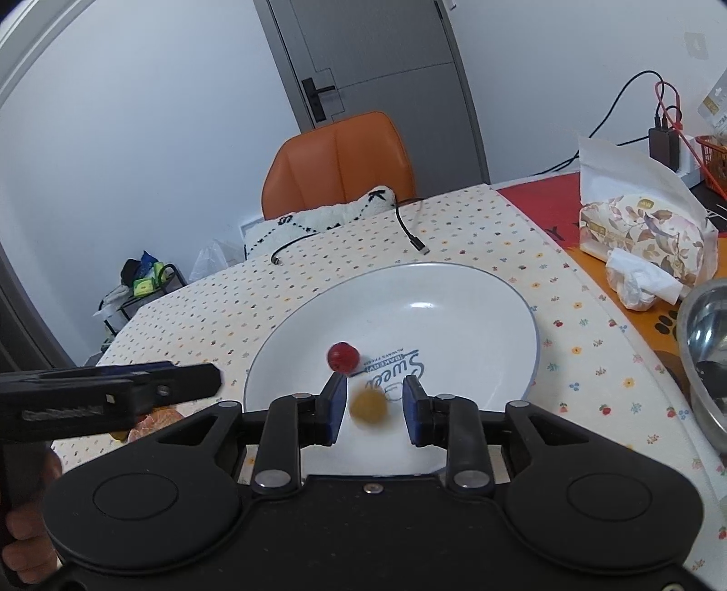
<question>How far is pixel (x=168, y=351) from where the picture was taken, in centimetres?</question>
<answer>Roughly 40 centimetres.</answer>
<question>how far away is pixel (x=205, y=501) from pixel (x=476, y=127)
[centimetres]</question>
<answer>Roughly 189 centimetres in a straight line.</answer>
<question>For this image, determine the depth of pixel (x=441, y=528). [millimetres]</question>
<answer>I'd say 44 millimetres.</answer>
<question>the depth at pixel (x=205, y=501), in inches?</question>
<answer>Somewhere near 2 inches.</answer>
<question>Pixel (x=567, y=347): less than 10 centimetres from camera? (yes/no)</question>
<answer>No.</answer>
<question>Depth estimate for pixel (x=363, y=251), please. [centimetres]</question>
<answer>That's 45 centimetres.</answer>
